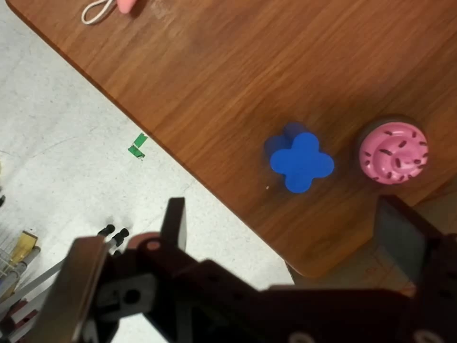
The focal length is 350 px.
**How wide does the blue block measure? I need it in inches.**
about 1.3 inches

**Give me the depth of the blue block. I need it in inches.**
about 9.2 inches

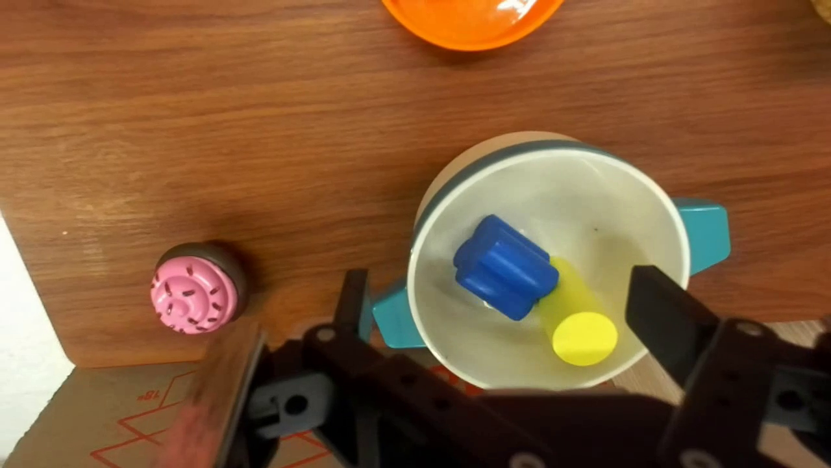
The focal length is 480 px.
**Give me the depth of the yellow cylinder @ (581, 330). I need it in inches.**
about 8.3 inches

